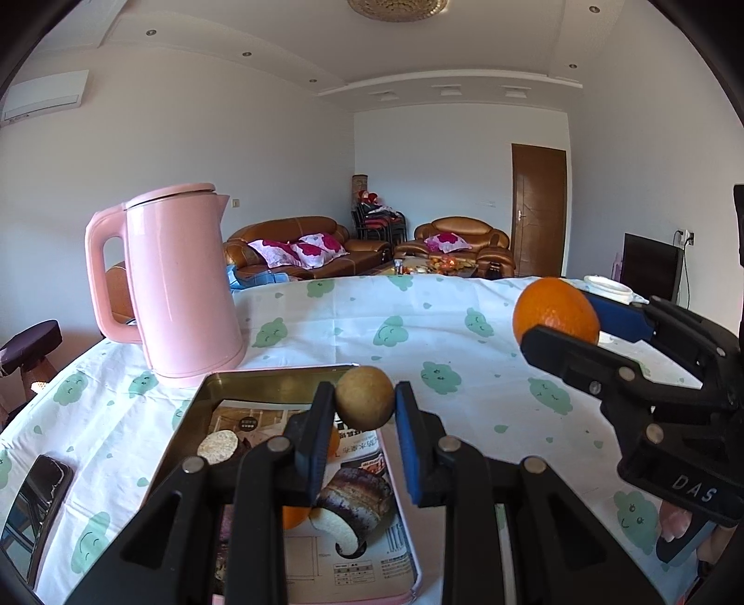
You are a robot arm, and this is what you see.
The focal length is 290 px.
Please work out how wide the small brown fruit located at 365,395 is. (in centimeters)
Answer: 2.3 centimeters
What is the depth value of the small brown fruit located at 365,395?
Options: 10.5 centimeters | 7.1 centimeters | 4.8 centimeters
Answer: 10.5 centimeters
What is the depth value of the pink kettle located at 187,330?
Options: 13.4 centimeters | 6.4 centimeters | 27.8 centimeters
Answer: 27.8 centimeters
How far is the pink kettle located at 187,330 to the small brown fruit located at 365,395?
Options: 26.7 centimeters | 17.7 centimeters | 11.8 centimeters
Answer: 26.7 centimeters
